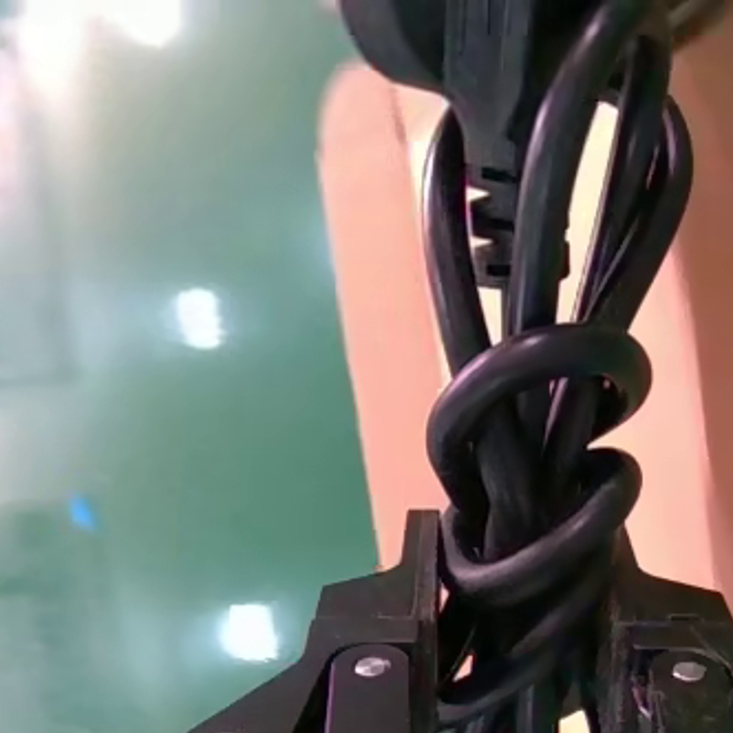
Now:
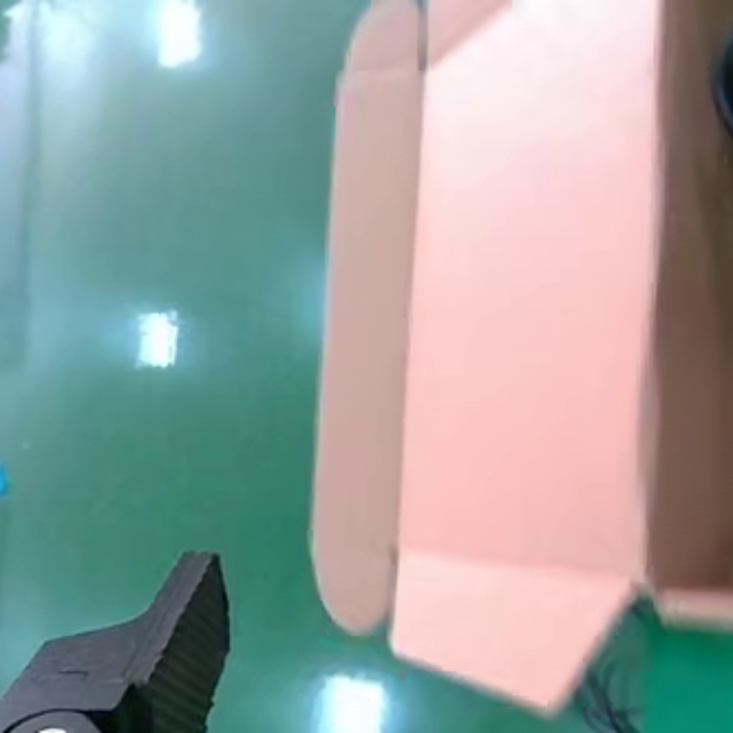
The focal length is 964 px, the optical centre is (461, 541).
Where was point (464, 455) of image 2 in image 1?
hidden
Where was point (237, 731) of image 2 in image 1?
hidden
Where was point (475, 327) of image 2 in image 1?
hidden
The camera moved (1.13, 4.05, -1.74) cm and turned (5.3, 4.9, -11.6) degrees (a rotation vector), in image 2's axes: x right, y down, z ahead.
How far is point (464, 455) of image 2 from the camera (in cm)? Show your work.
Match in image 1: hidden, so can't triangulate
Estimated depth ≈ 38.5 cm
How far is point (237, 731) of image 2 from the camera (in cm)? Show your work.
Match in image 1: hidden, so can't triangulate
Estimated depth ≈ 138.4 cm
